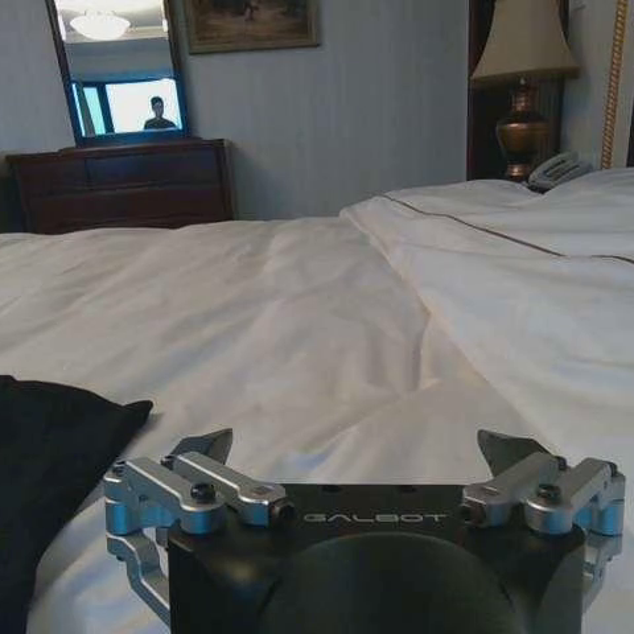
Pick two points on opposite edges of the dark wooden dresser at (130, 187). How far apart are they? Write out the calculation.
Physical span ≈ 113.5 cm
Opposite edges: (19, 197), (229, 179)
Span in the image = sqrt((229 - 19)^2 + (197 - 179)^2) = 211 px
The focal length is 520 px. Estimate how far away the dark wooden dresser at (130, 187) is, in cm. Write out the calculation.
Distance = focal length * physical span / span in the image = 520 * 113.5 / 211 = 279.7 cm
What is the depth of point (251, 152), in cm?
332.9
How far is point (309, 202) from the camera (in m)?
3.468
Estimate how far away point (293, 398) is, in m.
0.463
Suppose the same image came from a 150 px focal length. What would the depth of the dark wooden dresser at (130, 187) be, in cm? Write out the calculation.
Distance = focal length * physical span / span in the image = 150 * 113.5 / 211 = 80.7 cm
